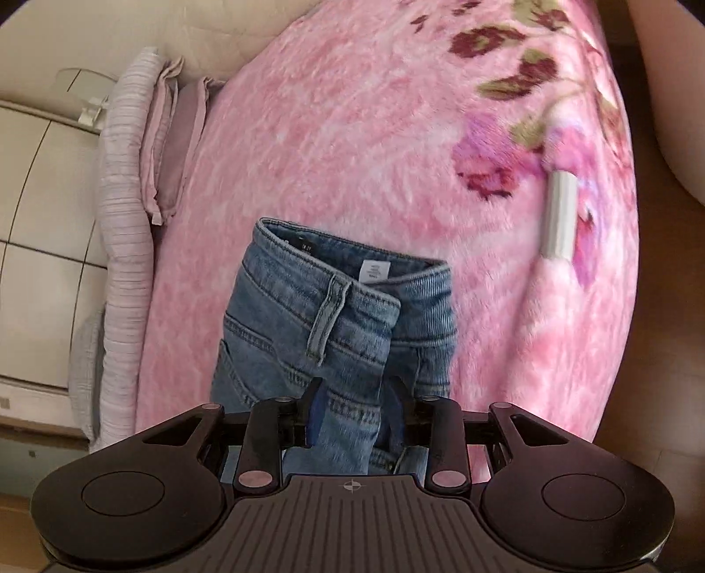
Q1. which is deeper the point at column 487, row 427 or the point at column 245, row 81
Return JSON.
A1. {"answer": "point at column 245, row 81"}

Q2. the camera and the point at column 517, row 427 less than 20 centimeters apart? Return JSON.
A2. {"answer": true}

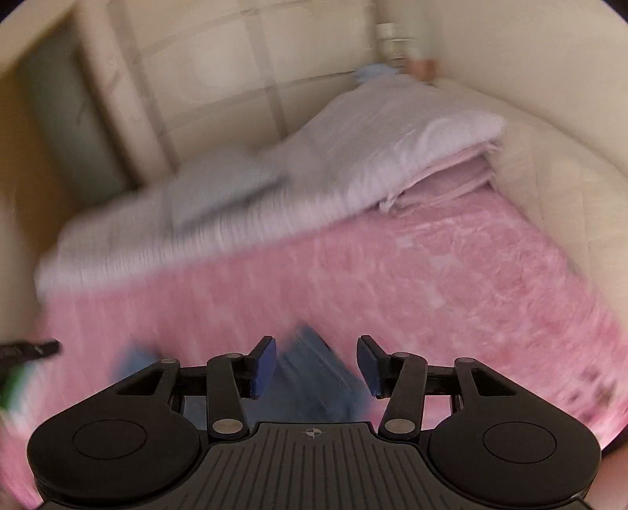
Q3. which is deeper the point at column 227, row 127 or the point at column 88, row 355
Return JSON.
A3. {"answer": "point at column 227, row 127"}

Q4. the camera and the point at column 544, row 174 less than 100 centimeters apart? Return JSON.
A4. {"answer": true}

